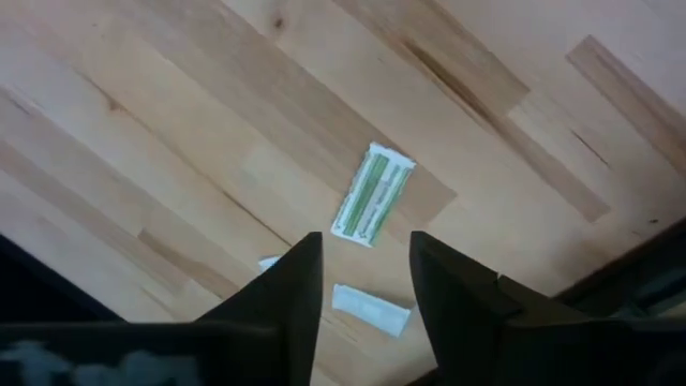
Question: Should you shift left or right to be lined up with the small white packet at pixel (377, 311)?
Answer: right

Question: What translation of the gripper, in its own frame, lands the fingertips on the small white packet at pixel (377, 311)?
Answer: 13 mm to the right, 94 mm down, 88 mm forward

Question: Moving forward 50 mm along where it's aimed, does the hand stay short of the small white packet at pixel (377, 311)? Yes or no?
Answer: yes

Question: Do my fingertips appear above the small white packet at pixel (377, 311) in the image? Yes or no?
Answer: yes

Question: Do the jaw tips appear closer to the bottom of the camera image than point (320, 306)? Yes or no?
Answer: no

